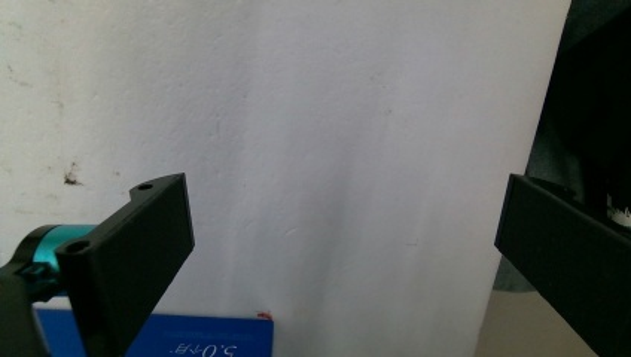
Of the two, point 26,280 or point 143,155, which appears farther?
point 143,155

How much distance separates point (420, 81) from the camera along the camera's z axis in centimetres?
17.6

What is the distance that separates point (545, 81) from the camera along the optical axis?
0.181m

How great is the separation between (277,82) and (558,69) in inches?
10.06

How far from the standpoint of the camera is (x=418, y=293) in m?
0.209

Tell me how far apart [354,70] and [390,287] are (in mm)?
135

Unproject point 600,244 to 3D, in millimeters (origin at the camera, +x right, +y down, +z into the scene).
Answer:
(59, 14, 66)

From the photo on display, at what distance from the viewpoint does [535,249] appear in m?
0.085

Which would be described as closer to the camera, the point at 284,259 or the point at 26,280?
the point at 26,280

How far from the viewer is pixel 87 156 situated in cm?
17.3

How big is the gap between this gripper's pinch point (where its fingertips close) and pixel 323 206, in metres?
0.077

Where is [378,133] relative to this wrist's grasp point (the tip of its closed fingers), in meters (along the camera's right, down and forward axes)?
(0.026, -0.033, 0.068)

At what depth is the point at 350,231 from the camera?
0.195 metres

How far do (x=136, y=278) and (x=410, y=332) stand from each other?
196mm

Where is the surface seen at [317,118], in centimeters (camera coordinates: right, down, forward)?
(0.1, -3.3, 17.7)

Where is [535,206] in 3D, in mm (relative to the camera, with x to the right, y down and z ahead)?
(58, 7, 84)

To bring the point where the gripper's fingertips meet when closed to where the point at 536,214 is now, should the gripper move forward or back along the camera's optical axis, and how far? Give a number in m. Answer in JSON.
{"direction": "back", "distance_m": 0.029}

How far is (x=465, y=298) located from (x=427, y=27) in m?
0.170

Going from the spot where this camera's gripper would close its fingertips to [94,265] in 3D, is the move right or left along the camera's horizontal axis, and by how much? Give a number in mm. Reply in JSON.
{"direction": "left", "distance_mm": 50}

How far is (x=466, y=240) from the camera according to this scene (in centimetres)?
20.2

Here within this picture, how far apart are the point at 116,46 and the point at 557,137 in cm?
34.8

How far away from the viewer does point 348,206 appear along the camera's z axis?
19.1 centimetres

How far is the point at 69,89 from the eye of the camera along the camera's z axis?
0.165 metres

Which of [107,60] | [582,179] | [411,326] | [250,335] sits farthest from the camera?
[582,179]

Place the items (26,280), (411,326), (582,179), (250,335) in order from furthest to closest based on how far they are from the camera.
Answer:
(582,179)
(411,326)
(250,335)
(26,280)

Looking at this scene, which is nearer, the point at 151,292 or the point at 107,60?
the point at 151,292
